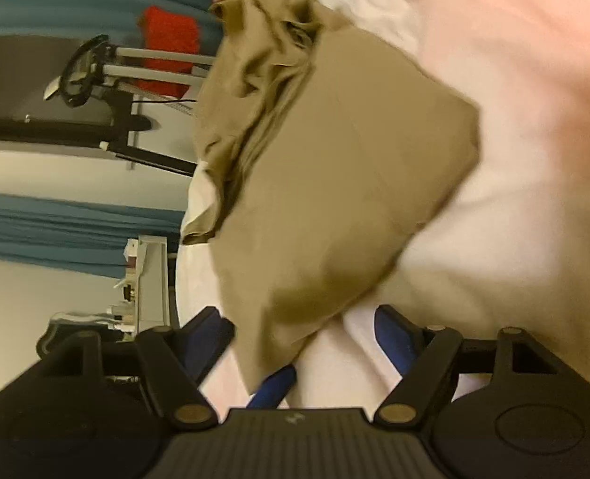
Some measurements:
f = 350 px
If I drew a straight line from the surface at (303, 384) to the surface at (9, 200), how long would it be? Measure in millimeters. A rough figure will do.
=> 2055 millimetres
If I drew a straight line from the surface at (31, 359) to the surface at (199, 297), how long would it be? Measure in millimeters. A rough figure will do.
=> 1525 millimetres
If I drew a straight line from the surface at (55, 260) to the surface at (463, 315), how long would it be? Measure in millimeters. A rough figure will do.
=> 2218 millimetres
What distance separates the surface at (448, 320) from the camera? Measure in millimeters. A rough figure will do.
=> 129 millimetres
